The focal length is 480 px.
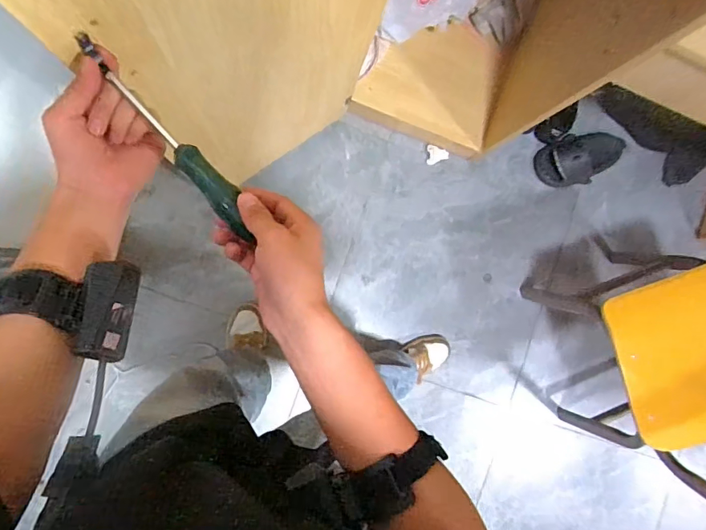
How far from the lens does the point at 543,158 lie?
1343 mm

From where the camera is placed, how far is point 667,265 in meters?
1.156

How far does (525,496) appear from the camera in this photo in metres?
1.347

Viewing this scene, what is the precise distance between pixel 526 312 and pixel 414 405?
41.1 cm

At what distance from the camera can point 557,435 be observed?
1.355m

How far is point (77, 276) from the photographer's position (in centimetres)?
37.4

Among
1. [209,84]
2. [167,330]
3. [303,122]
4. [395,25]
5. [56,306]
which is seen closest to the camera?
[56,306]

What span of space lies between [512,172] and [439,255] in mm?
324

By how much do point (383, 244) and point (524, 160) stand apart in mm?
477

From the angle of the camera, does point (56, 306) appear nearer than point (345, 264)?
Yes

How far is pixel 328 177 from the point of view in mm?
1315

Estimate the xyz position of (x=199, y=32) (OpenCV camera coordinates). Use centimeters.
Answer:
(-15.2, -23.2, 49.2)

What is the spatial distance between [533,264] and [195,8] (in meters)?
1.152

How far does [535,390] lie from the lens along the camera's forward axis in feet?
4.442

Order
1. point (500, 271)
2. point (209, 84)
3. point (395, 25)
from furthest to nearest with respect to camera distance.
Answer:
1. point (500, 271)
2. point (395, 25)
3. point (209, 84)

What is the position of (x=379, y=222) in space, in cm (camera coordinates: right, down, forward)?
(7.6, -11.8, 133.0)

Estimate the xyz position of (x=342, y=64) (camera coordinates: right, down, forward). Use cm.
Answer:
(-1.6, -35.4, 85.7)

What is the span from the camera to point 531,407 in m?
1.357

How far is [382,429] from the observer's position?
0.350 m

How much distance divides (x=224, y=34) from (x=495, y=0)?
97.2 cm

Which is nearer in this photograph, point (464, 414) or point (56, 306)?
point (56, 306)

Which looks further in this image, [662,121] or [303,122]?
[662,121]

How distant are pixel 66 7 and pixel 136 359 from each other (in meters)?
1.003
